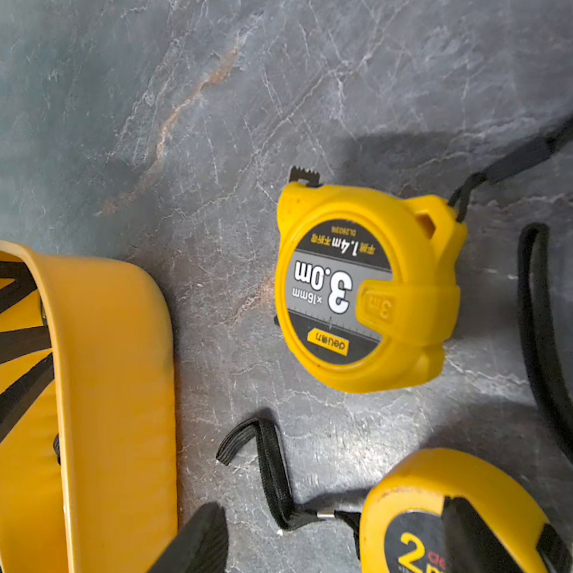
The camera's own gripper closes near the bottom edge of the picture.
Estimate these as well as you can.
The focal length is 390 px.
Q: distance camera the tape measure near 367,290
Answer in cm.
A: approximately 11.0 cm
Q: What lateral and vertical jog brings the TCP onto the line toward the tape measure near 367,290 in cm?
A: right 0.9 cm / up 4.3 cm
